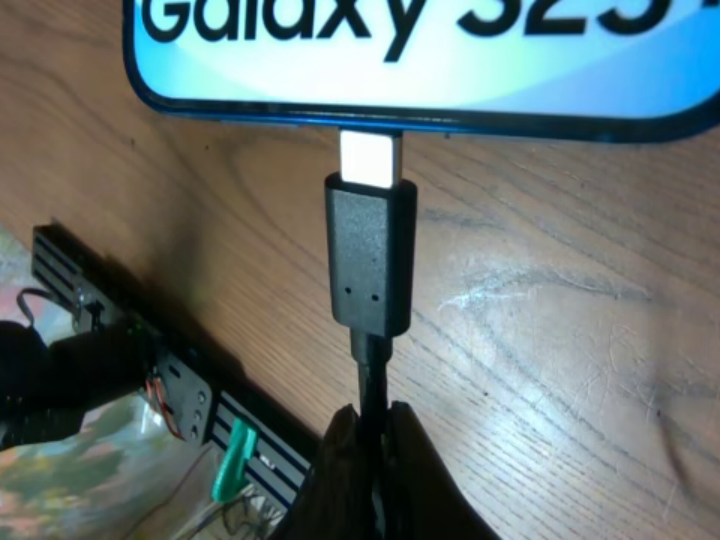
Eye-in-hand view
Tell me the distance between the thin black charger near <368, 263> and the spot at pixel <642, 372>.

20.0 cm

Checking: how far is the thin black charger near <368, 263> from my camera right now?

8.4 cm

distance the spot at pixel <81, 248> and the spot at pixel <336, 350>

32.1 cm

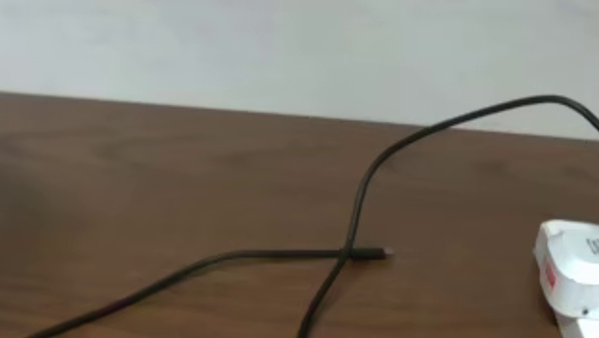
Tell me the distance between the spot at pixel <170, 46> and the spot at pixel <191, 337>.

34.6 cm

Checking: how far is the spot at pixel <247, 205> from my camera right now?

47.2 cm

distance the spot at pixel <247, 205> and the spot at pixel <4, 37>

33.1 cm

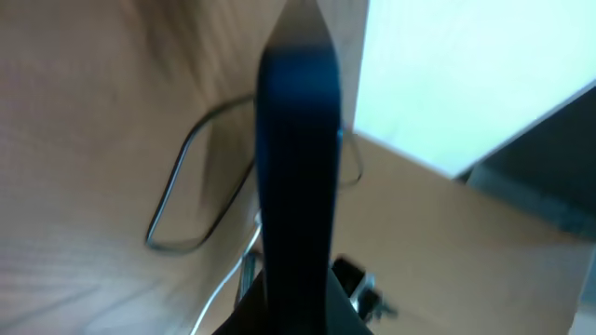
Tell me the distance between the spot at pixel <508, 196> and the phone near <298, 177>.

110.9 cm

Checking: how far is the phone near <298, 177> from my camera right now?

4.8 cm

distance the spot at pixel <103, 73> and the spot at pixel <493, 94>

62.1 cm

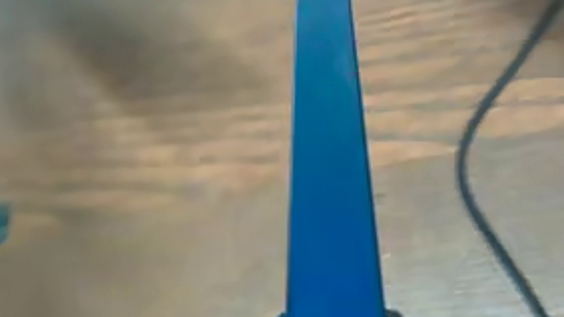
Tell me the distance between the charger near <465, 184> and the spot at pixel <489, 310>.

6.8 cm

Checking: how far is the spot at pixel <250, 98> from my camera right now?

41.6 cm

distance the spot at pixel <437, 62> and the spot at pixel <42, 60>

29.8 cm

